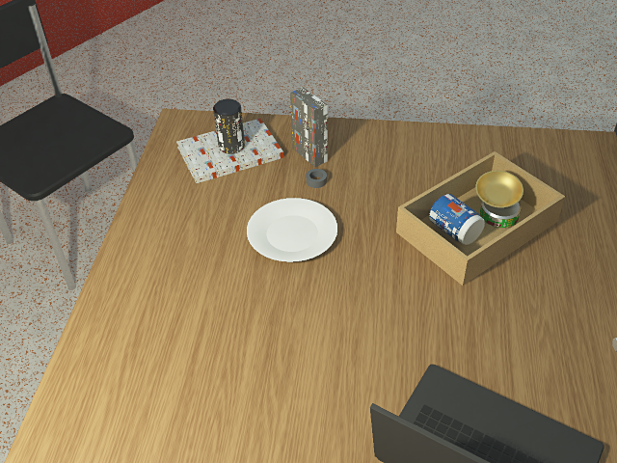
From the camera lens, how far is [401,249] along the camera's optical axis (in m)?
1.57

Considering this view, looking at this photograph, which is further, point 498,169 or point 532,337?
point 498,169

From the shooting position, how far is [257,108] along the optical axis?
3396 millimetres

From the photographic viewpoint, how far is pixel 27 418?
4.258ft

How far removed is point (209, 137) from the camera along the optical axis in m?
1.84

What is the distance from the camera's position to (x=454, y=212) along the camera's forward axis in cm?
154.3

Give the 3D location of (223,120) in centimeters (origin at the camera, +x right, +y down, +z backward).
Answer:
(-20.0, -26.1, -171.3)

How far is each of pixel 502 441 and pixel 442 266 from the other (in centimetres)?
40.8

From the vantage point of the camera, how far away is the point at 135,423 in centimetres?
128.4

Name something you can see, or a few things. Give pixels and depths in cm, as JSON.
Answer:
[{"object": "book", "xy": [220, 163], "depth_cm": 176.4}, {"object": "bowl", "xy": [499, 188], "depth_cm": 162.8}]

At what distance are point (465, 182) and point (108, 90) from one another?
236.2 centimetres

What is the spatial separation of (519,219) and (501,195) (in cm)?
6.7

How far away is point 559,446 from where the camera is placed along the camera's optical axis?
1222mm

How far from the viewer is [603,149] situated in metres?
1.80

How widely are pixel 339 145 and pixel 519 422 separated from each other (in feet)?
2.76

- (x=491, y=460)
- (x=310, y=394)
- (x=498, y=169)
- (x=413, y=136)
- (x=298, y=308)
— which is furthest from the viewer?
(x=413, y=136)

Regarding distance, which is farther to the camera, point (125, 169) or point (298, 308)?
point (125, 169)

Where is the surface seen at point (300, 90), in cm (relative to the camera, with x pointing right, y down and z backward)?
(-1.9, -33.1, -171.4)
